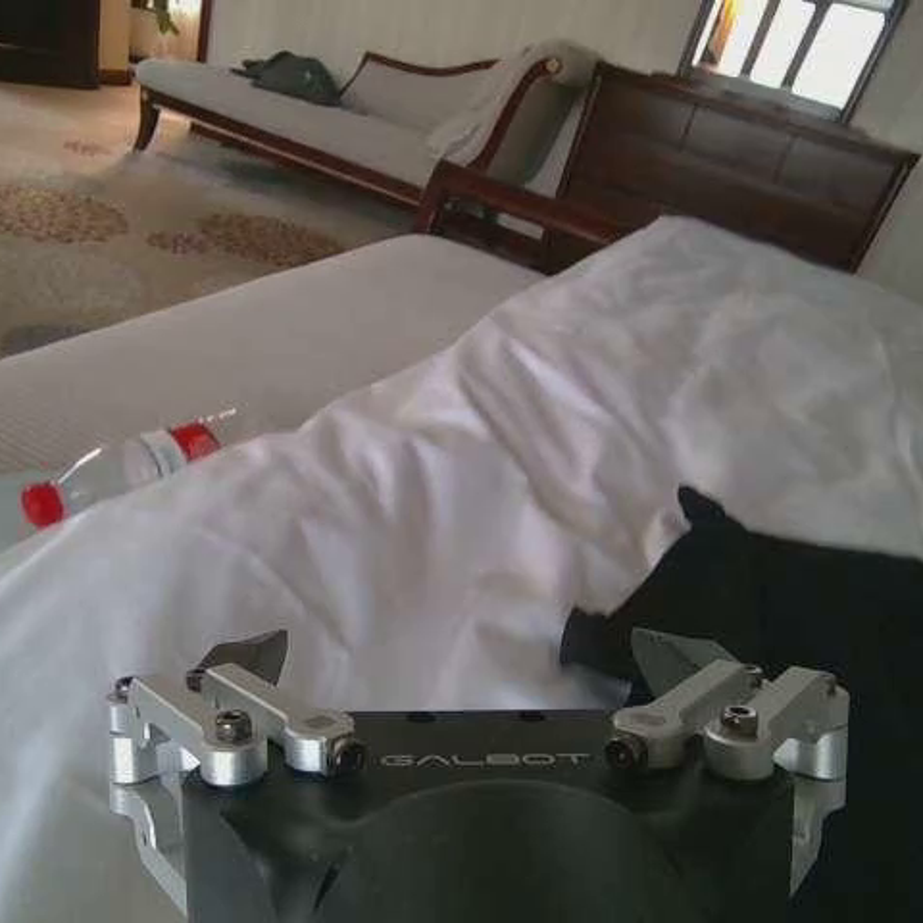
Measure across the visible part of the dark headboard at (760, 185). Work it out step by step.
Physical size ≈ 110.2 cm
Edges: (579, 132), (881, 221)
Size in the image = √((881 − 579)² + (221 − 132)²) = 315 px
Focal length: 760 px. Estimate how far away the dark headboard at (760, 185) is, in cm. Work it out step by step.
Distance = focal length × physical size / size in the image = 760 × 110.2 / 315 = 265.9 cm
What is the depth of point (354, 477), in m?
0.42
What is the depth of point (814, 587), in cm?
43.2
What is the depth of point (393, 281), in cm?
130.9
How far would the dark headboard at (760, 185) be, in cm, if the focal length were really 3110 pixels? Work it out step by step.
Distance = focal length × physical size / size in the image = 3110 × 110.2 / 315 = 1088.0 cm
